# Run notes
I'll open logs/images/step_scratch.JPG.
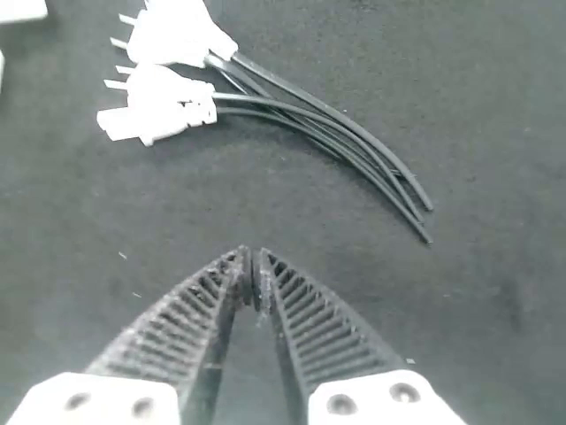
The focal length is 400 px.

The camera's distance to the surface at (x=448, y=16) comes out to 9.7 inches.
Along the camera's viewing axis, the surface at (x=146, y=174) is 7.7 inches out.
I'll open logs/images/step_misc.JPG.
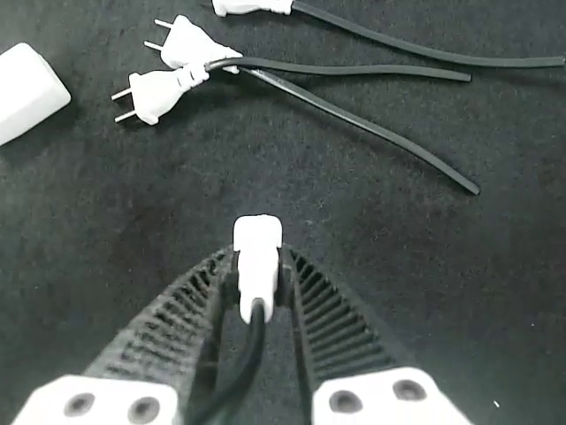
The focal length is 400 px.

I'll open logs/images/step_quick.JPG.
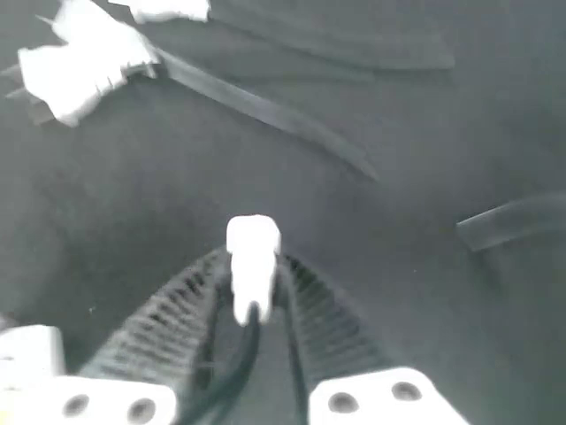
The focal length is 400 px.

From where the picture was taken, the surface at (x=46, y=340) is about 6.9 inches away.
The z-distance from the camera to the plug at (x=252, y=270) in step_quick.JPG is 4.7 inches.
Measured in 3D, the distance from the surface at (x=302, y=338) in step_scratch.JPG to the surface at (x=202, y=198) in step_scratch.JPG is 4.6 inches.
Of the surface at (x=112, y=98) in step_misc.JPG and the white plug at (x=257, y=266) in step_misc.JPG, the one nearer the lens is the white plug at (x=257, y=266) in step_misc.JPG.
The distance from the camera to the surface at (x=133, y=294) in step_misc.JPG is 7.6 inches.
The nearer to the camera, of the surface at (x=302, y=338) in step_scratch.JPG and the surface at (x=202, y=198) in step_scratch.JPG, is the surface at (x=302, y=338) in step_scratch.JPG.
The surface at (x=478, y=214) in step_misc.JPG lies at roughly 7.3 inches from the camera.
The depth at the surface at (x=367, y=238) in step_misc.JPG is 7.4 inches.
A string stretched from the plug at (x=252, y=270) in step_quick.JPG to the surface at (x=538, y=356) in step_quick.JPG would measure 6.4 inches.
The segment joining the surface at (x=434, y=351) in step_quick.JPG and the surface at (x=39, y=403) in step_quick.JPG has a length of 6.8 inches.
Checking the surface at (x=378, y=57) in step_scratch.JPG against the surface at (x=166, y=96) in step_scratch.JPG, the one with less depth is the surface at (x=166, y=96) in step_scratch.JPG.
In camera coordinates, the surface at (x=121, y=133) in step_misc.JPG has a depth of 8.1 inches.
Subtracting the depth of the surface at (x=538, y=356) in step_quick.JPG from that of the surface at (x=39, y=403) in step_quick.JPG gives -4.8 inches.
